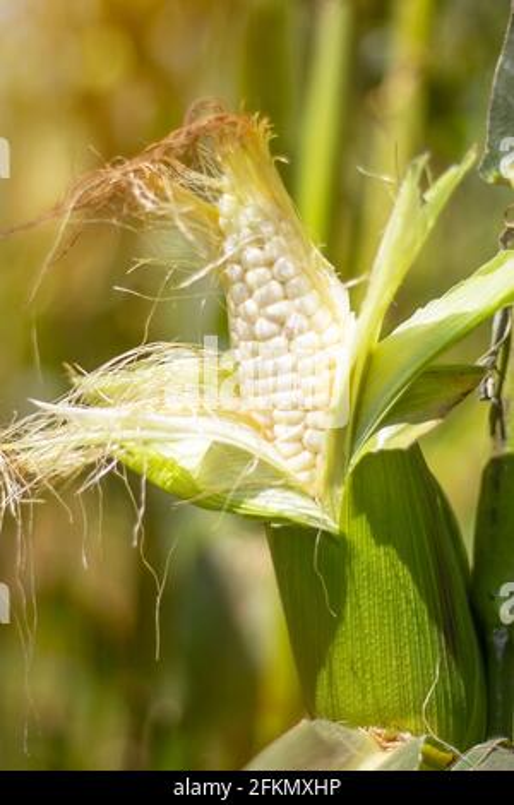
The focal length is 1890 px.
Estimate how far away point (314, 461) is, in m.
0.582
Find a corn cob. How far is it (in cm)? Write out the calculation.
Position in the image: (283, 331)
Endpoints: (228, 177), (314, 488)
Span in pixels = sqrt((314 - 228)^2 + (488 - 177)^2) = 323 px
Real span: about 10.0 cm
Depth = focal length * real span / span in pixels = 1890 * 10.0 / 323 = 58.5 cm
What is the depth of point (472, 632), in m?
0.573
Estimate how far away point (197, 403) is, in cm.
60.1
